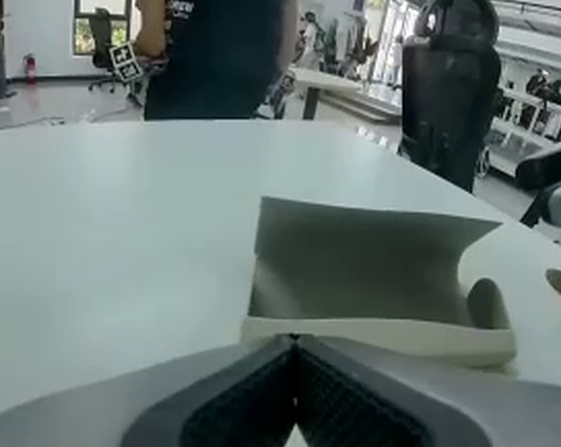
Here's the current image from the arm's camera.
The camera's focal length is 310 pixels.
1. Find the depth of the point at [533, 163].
About 18.5 centimeters from the camera.
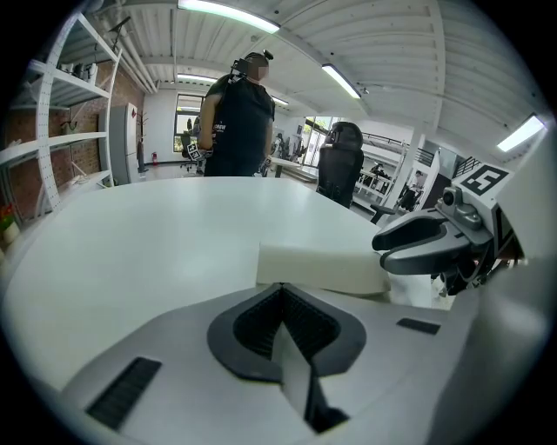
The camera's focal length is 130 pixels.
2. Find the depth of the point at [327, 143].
About 80.5 centimeters from the camera.
